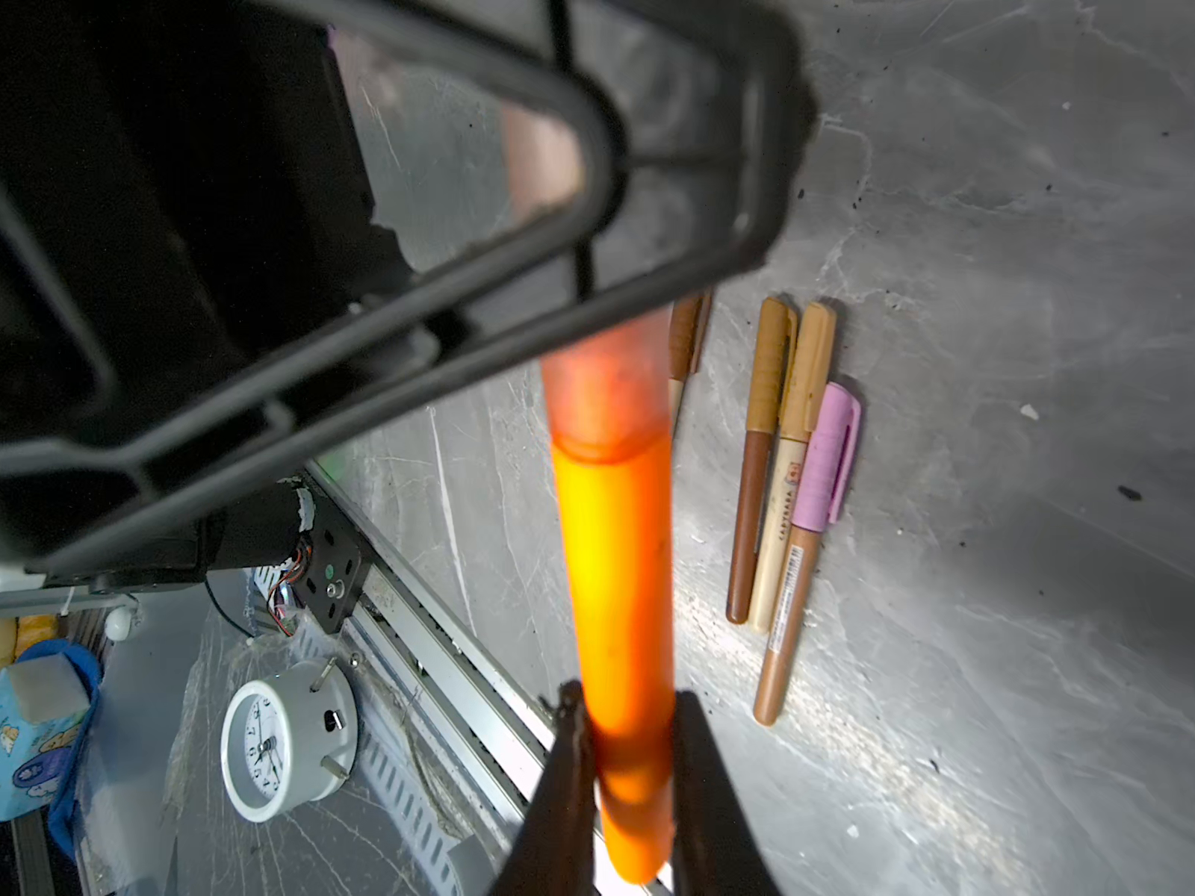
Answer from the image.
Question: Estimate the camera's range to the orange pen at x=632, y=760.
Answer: around 7.9 cm

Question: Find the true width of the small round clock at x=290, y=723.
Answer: around 9.8 cm

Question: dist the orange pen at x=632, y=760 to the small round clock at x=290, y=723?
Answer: around 34.9 cm

